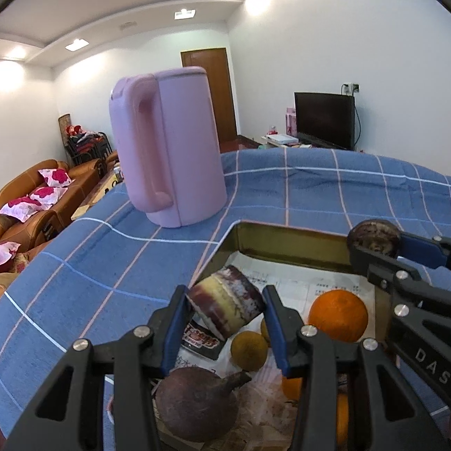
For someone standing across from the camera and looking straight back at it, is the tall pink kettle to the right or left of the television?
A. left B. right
B. right

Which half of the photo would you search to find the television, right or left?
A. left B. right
B. right

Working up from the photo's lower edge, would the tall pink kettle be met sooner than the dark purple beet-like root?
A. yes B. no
B. no

